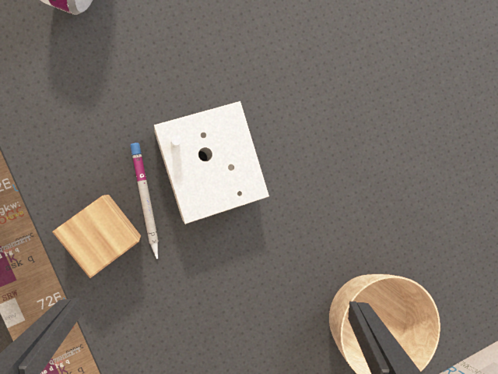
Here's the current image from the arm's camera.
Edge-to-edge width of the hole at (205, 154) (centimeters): 1.3 centimeters
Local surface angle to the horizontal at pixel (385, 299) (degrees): 0°
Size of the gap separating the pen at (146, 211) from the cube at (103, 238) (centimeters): 0.7 centimeters
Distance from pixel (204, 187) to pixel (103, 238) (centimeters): 9.6 centimeters
